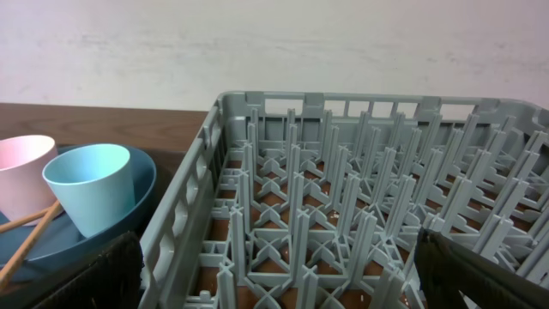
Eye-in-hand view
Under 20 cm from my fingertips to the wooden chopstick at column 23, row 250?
No

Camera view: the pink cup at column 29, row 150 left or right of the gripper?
Left

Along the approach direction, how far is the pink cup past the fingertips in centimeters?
20.9 cm

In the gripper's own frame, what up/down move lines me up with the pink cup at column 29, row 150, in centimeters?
5.4 cm down

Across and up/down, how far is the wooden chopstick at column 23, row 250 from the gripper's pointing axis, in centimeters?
20.1 cm to the left / 9.3 cm down

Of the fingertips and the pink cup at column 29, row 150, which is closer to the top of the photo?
The pink cup at column 29, row 150

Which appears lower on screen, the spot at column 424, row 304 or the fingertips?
The spot at column 424, row 304

